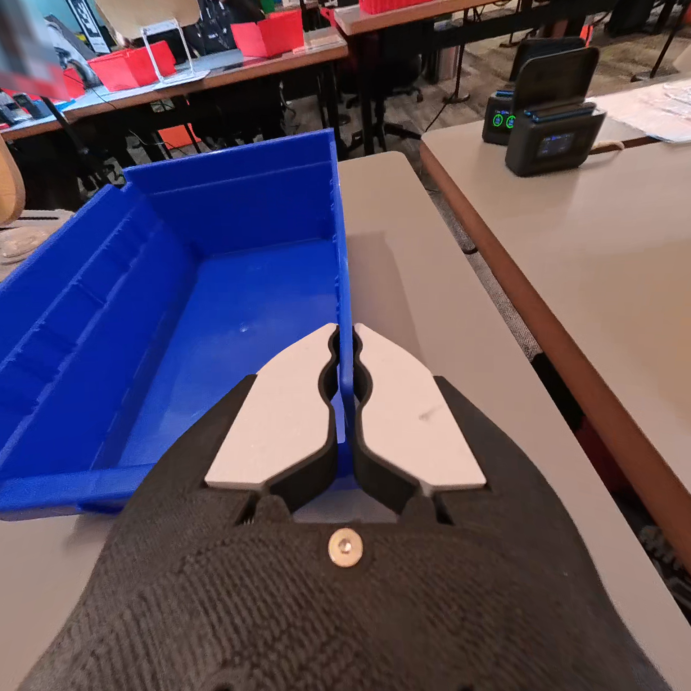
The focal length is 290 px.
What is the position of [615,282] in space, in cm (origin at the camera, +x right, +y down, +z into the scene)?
(20.4, -4.8, 21.9)

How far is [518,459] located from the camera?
0.227ft

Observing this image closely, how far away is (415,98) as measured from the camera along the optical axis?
9.533 feet

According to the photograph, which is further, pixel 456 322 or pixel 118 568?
pixel 456 322

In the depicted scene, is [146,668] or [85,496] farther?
[85,496]

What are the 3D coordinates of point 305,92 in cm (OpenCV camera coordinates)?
(-17.7, -112.6, 128.9)

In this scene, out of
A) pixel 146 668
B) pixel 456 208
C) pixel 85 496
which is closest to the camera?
pixel 146 668

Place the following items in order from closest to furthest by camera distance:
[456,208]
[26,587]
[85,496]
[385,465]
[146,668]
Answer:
[146,668] < [385,465] < [85,496] < [26,587] < [456,208]

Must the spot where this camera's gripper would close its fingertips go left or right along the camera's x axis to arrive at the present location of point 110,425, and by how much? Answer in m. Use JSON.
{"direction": "left", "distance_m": 0.180}

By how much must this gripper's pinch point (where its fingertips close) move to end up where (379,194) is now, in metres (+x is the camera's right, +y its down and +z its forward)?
(0.045, -0.195, 0.244)

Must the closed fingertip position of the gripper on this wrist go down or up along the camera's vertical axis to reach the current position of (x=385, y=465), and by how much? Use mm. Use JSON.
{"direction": "down", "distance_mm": 36}

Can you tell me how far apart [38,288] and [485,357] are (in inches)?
12.33

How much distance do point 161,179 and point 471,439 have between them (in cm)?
35.7

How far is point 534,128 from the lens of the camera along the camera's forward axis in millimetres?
295

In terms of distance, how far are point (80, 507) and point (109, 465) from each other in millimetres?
68

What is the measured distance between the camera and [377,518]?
161mm

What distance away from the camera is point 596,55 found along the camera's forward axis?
0.951 ft

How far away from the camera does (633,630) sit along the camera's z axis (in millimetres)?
122

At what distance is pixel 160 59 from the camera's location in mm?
1319

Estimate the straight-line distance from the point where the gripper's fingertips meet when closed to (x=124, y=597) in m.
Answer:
0.115

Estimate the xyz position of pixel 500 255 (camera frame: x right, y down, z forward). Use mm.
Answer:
(142, -83, 267)

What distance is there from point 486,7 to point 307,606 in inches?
75.84

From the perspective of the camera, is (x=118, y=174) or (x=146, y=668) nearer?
(x=146, y=668)

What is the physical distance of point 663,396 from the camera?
0.536ft

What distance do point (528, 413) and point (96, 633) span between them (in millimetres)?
208

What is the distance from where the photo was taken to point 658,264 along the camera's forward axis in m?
0.223

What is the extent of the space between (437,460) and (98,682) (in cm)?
6.4
